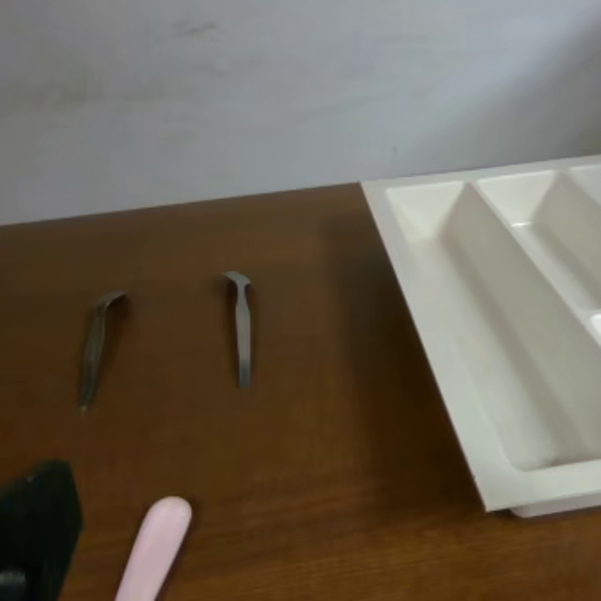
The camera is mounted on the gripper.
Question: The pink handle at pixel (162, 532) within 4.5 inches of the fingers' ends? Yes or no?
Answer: no

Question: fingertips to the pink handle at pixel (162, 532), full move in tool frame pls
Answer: left by 3.6 inches / down by 6.1 inches / forward by 4.8 inches

